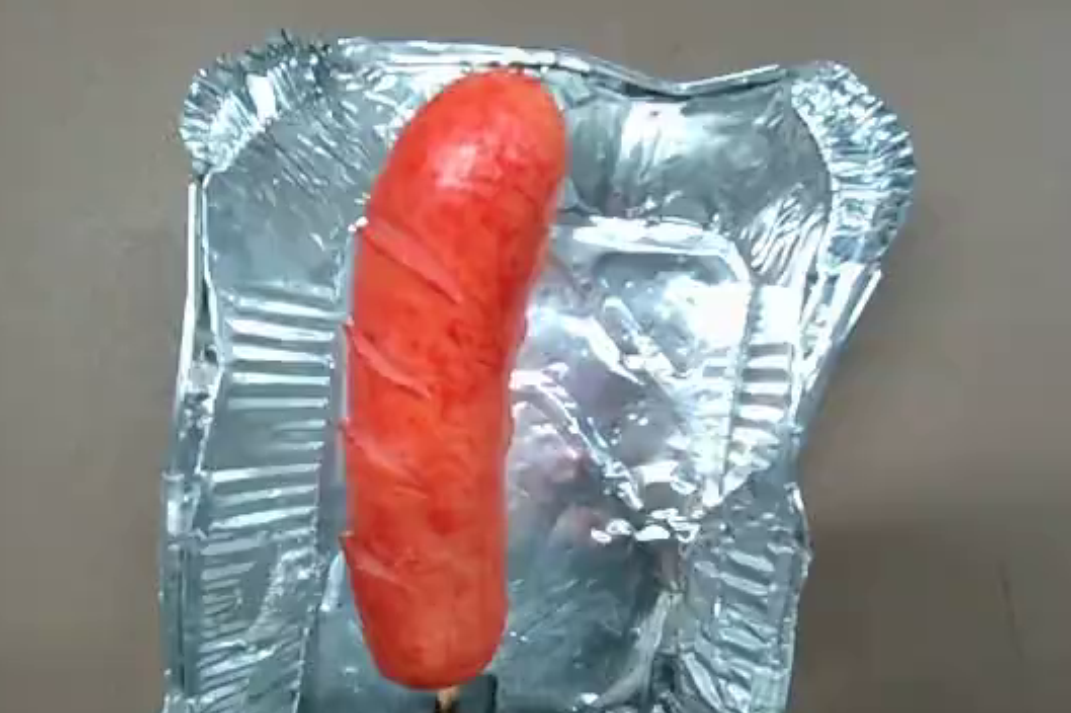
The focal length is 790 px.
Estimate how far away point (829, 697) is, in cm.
21.5
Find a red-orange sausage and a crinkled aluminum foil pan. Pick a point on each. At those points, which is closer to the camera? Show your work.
Red-orange sausage: at (442, 369), depth: about 10.4 cm
Crinkled aluminum foil pan: at (675, 389), depth: about 19.1 cm
Compare the depths: 10.4 < 19.1
Closer to the camera: red-orange sausage
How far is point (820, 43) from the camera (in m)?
0.203
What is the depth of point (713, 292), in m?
0.186
